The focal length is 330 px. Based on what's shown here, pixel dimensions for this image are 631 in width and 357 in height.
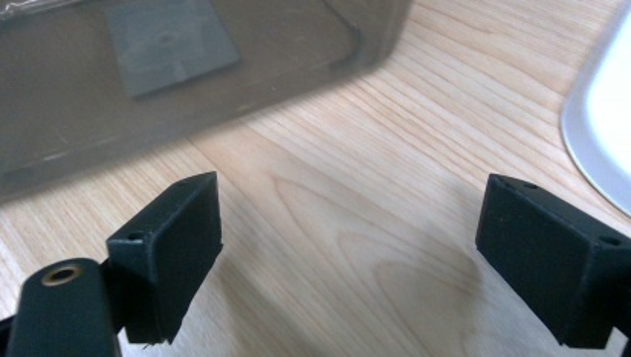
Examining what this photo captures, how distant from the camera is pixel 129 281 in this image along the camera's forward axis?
59 millimetres

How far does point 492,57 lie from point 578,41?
1.75 inches

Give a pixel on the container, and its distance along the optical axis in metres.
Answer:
(182, 63), 0.152 metres

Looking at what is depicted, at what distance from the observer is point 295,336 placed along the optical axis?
0.307ft

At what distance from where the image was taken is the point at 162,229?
0.202 feet

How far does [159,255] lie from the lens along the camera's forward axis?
0.060 meters

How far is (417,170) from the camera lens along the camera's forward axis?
12.1 cm

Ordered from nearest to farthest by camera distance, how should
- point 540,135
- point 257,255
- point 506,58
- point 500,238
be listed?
point 500,238 < point 257,255 < point 540,135 < point 506,58

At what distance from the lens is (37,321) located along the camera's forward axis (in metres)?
0.047

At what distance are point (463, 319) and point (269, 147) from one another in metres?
0.086

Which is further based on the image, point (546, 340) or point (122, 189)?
point (122, 189)

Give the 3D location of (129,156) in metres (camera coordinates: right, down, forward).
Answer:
(-0.071, -0.008, 0.126)

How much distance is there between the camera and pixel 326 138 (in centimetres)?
12.9

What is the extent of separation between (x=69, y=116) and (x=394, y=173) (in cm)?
13.4

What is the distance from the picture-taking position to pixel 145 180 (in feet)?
0.396

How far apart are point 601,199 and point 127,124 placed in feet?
0.588

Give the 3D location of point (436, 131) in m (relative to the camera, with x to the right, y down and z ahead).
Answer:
(0.047, -0.018, 0.130)

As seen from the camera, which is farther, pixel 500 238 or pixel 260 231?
pixel 260 231
